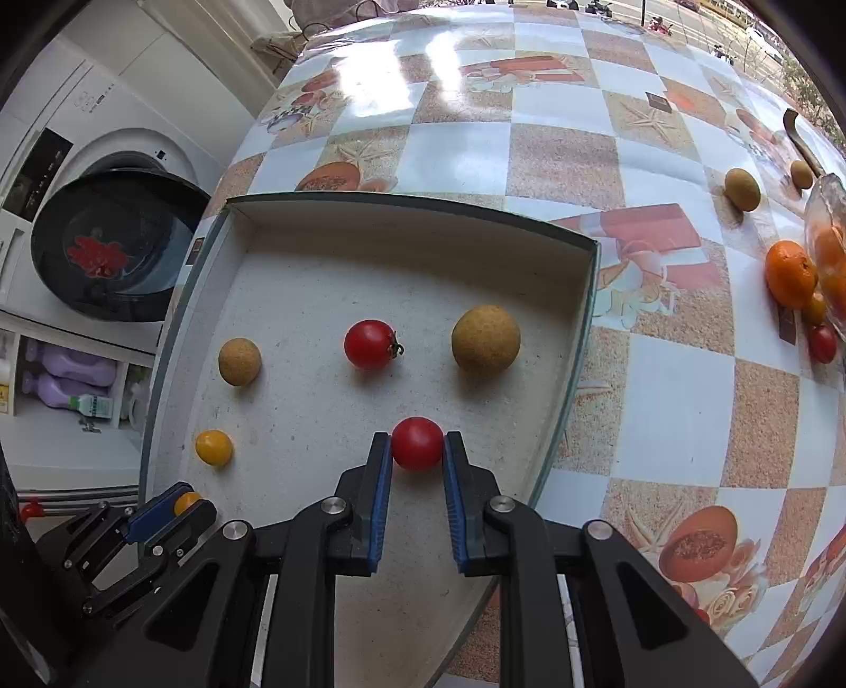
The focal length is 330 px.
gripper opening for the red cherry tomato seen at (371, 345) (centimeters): 2
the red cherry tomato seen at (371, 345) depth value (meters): 0.13
